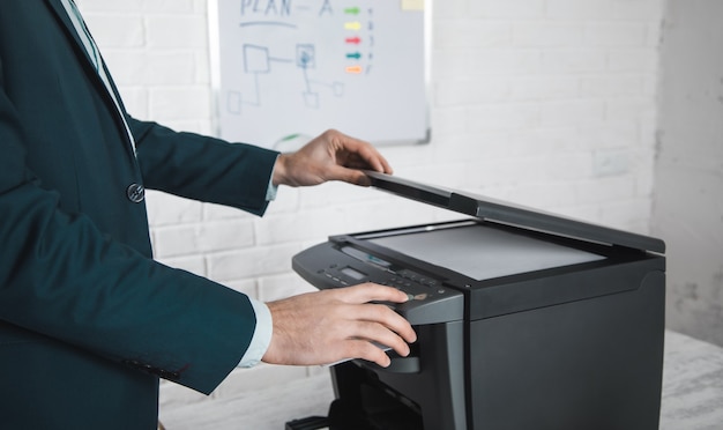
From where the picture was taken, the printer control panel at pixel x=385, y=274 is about 1.35 metres away.
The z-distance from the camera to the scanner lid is 1.27 metres.
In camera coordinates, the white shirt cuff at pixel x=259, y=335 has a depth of 1.17 metres.
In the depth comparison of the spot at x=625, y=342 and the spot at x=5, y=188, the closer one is the spot at x=5, y=188.
